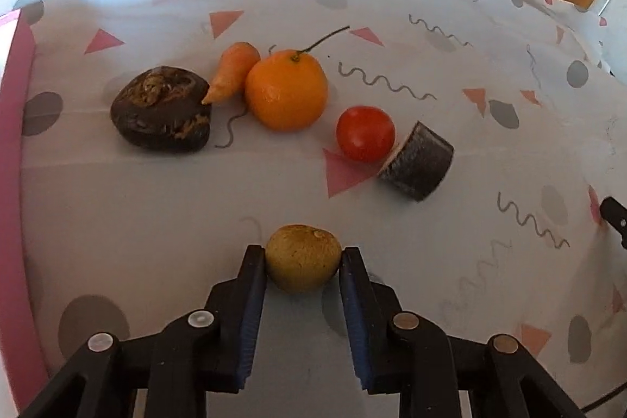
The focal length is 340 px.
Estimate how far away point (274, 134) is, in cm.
16.4
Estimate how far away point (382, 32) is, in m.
0.242
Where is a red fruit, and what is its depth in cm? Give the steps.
Position in the image: (365, 129)
Edge pixels: (336, 134), (394, 134)
Size in the image = 394 − 336 = 58 px
True size ≈ 2.8 cm
Depth = focal length × true size ÷ size in the image = 340 × 2.8 ÷ 58 = 16.4 cm
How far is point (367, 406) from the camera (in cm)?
10.0
